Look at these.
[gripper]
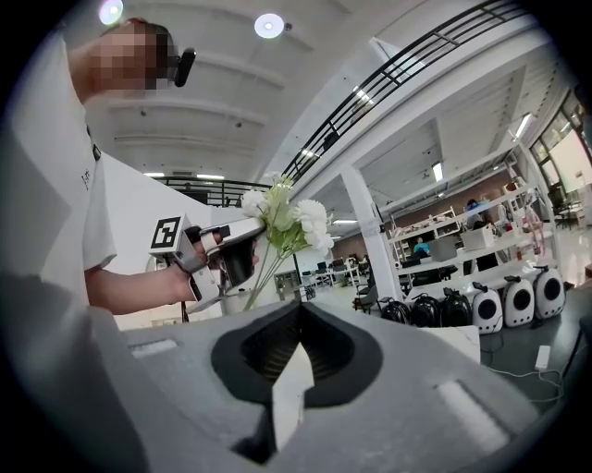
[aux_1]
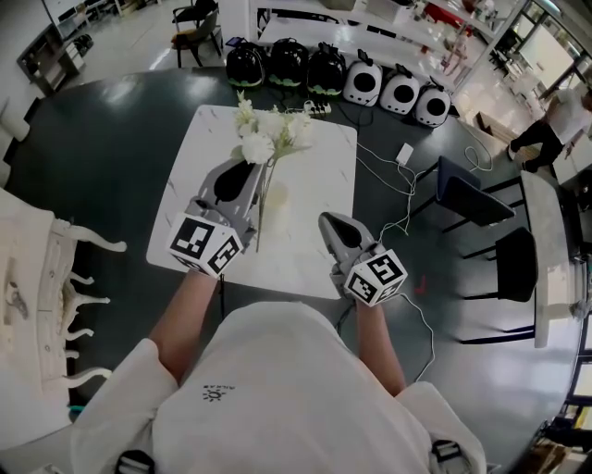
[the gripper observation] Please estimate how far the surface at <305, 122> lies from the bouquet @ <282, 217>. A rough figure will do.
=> 20 feet
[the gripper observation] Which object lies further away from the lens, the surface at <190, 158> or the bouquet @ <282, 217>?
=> The surface at <190, 158>
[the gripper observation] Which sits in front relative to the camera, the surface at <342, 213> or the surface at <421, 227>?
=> The surface at <421, 227>
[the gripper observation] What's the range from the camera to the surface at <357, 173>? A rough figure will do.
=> 6 feet
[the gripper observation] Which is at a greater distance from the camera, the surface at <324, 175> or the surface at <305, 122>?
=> The surface at <305, 122>
